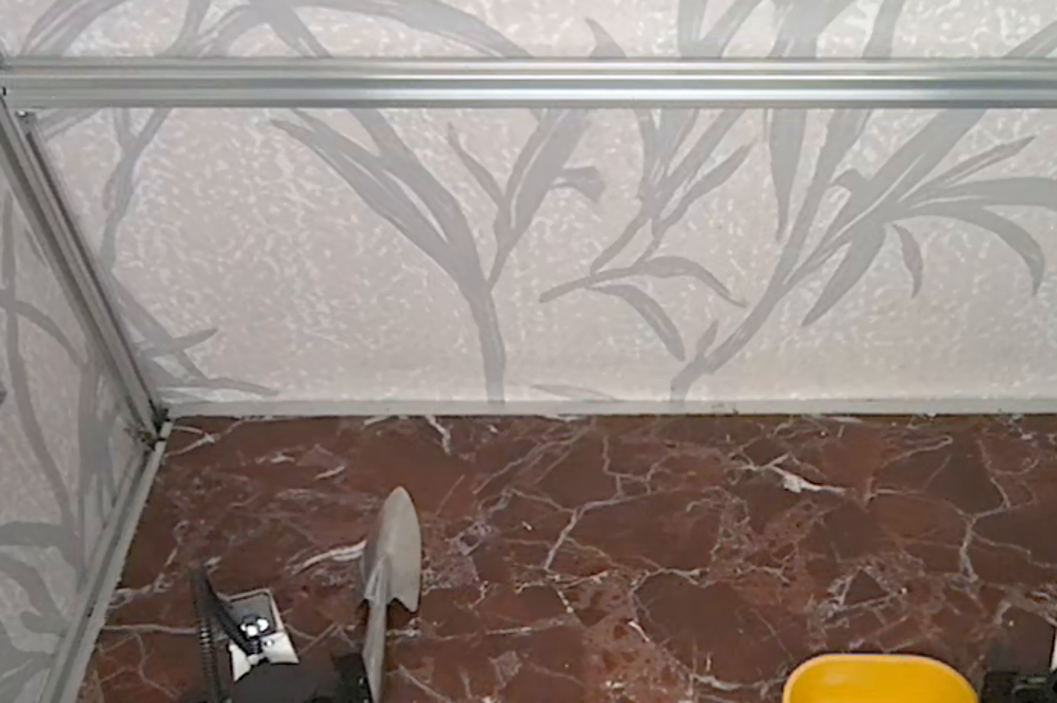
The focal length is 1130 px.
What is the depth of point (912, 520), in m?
1.16
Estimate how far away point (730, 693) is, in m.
1.02
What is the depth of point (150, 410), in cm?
124.7
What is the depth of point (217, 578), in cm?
109.7
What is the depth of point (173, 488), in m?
1.17
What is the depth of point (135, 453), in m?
1.26
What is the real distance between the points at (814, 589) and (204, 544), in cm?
60.7
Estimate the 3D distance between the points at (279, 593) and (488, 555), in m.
0.20
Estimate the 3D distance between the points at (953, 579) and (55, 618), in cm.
88.2
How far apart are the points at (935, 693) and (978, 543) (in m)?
0.23
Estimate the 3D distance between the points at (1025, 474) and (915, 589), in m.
0.21
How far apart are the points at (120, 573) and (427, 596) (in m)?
0.31
